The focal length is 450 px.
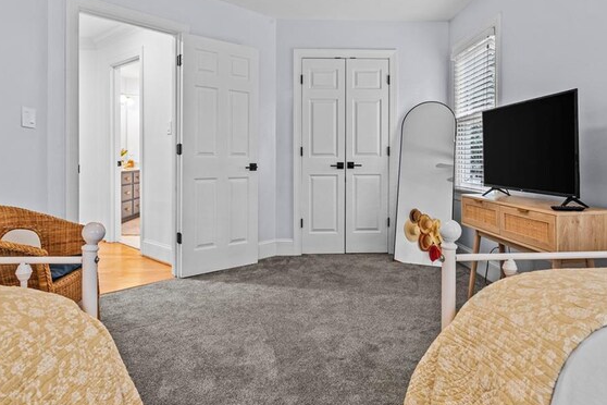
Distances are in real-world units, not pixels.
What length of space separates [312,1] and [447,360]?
13.0 feet

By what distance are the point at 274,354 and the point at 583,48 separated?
2.53 m

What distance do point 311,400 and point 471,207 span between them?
6.45 ft

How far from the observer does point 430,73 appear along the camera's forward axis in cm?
489

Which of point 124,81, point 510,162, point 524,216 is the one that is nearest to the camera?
point 524,216

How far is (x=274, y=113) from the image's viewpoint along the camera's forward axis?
15.9ft

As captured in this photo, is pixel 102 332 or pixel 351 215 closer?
pixel 102 332

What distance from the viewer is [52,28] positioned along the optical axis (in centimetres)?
318

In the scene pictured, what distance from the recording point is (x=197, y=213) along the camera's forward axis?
4073 mm

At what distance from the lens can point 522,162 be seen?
2.80m

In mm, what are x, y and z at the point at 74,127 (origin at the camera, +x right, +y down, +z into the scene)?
(-1660, -540, 3312)

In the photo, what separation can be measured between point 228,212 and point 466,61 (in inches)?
110

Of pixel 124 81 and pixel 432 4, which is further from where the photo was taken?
pixel 124 81

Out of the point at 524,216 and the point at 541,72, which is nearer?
the point at 524,216

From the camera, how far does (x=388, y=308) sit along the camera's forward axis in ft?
9.99

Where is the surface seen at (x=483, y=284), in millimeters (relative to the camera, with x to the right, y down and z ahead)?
(1454, 663, 3582)

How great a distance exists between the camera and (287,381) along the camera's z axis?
6.63 ft

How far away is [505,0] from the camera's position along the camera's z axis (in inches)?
142

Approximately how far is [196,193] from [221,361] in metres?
2.10

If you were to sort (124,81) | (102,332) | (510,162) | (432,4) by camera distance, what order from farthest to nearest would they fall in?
(124,81)
(432,4)
(510,162)
(102,332)

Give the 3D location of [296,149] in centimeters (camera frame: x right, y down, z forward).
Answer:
(-8, -58, 492)

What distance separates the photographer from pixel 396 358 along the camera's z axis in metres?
2.24

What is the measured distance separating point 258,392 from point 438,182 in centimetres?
310
